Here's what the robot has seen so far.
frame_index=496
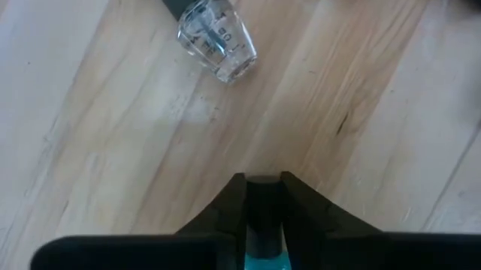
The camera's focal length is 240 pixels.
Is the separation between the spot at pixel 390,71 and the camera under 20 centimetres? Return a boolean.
true
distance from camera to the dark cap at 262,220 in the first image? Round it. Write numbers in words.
nine centimetres
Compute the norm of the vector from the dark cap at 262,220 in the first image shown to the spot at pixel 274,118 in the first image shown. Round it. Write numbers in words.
four centimetres
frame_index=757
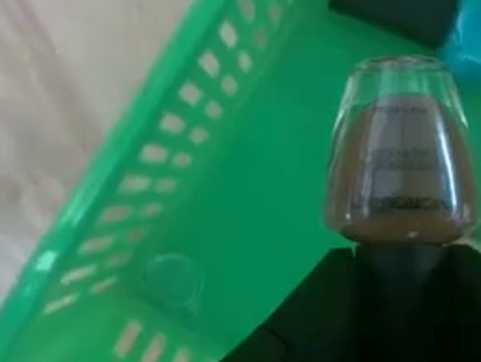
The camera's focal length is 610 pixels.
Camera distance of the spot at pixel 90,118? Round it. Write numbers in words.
seventeen centimetres
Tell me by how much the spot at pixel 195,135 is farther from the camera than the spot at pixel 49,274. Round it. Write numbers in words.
four centimetres
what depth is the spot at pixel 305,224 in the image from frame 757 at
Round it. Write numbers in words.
seventeen centimetres
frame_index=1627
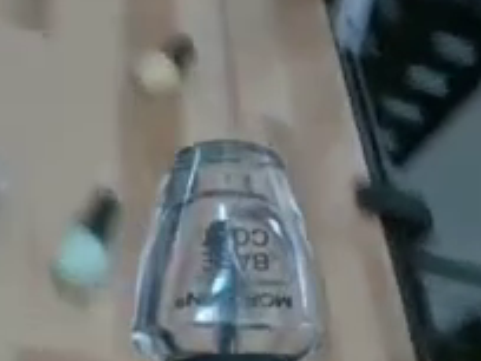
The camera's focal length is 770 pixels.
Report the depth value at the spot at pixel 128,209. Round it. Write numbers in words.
forty-two centimetres
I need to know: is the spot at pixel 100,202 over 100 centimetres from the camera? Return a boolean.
false
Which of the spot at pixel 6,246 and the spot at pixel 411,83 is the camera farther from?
the spot at pixel 411,83
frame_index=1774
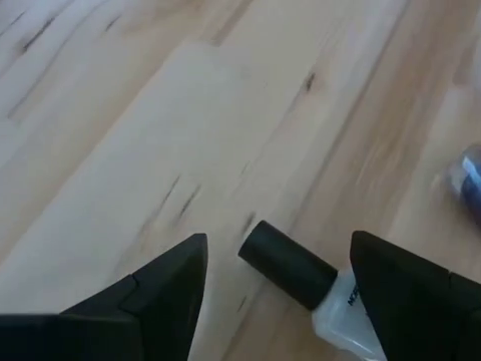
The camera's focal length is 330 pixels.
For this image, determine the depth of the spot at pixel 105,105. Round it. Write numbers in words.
sixteen centimetres
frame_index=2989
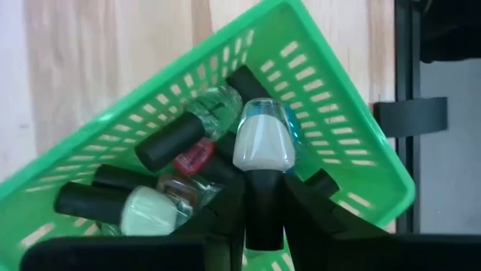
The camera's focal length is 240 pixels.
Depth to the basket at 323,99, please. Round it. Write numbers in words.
twelve centimetres
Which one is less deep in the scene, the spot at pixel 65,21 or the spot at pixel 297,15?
the spot at pixel 297,15
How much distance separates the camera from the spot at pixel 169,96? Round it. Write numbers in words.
eleven centimetres
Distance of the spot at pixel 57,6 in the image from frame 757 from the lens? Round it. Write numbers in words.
seventeen centimetres
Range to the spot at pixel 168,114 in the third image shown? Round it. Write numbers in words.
forty-nine centimetres
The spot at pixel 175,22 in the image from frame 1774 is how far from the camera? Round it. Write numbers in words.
eighteen centimetres
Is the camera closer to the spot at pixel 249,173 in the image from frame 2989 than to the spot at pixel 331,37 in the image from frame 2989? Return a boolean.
true
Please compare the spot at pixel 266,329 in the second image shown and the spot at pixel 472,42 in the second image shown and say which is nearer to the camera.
the spot at pixel 266,329 in the second image shown
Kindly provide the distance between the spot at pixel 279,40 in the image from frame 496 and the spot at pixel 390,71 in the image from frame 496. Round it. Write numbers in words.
five centimetres
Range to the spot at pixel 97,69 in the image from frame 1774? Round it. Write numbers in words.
eighteen centimetres
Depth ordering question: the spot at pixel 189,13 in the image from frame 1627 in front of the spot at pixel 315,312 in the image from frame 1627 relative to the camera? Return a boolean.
false
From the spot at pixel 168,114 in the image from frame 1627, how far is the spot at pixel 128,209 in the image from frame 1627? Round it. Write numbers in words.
nine centimetres
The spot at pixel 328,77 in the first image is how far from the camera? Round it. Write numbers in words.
ten centimetres
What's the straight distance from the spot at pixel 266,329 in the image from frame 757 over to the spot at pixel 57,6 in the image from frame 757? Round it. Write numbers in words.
twelve centimetres
